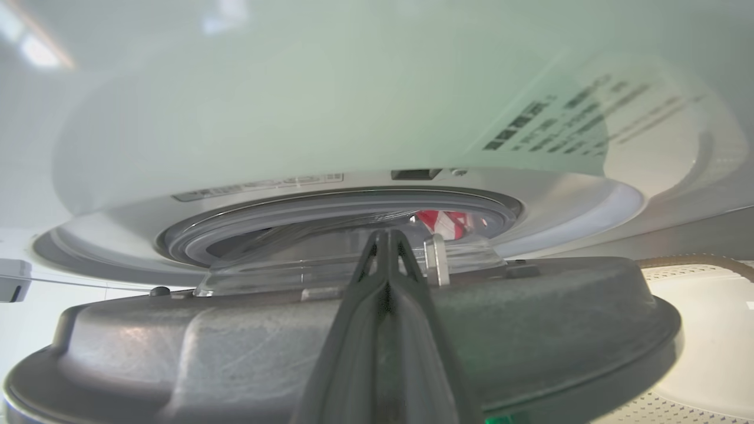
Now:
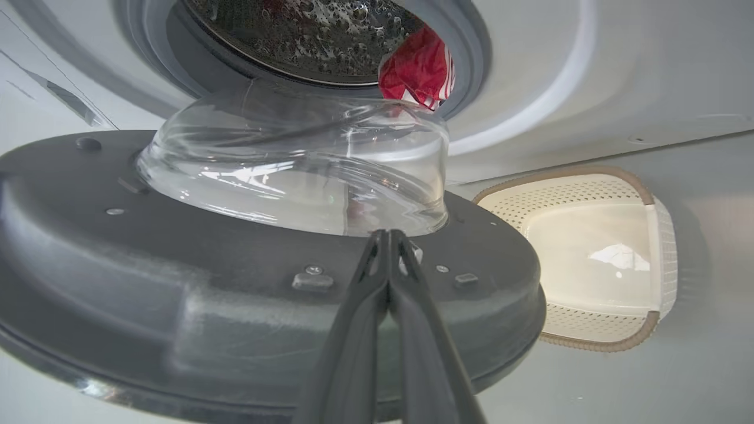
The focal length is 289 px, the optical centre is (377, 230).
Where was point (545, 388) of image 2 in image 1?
out of view
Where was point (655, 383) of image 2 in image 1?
out of view
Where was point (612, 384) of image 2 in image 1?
out of view
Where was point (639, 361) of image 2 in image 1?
out of view
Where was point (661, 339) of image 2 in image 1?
out of view
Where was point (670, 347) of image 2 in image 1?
out of view
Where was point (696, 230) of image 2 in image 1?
out of view
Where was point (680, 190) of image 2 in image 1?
out of view
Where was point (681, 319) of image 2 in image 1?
out of view
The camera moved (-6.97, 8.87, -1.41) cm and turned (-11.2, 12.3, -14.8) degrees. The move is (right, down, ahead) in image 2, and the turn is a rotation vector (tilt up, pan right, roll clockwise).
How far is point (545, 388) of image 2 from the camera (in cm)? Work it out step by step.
In image 1: out of view, so can't triangulate
Depth ≈ 46.1 cm
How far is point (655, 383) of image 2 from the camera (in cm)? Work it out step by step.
In image 1: out of view, so can't triangulate
Depth ≈ 34.8 cm
